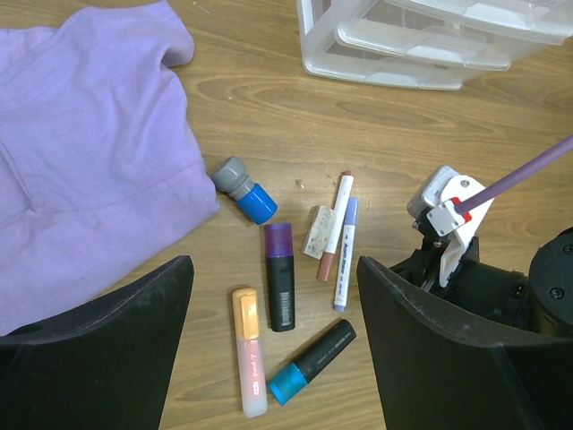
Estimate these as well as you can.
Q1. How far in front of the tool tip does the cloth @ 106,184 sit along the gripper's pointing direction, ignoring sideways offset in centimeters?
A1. 10.9

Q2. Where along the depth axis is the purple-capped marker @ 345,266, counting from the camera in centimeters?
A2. 37.5

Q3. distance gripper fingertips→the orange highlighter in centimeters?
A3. 21.4

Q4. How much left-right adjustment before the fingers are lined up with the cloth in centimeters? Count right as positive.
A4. -13.2

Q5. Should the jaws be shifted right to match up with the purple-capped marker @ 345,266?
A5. Yes

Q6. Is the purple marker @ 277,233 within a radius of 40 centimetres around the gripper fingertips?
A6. Yes

